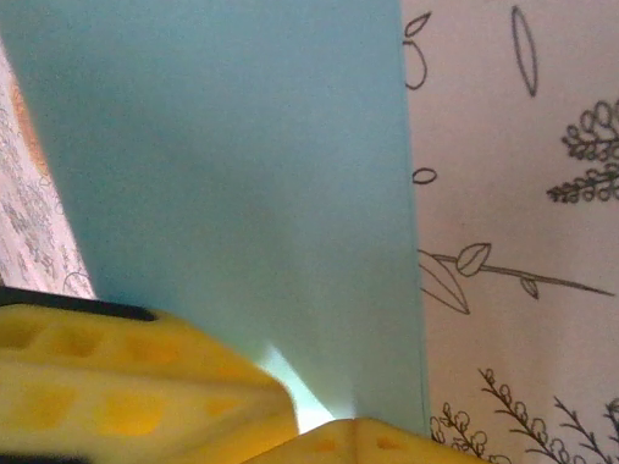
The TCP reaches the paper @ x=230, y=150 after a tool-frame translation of 2.5 centimetres left, 5.2 centimetres up and 2.3 centimetres forward.
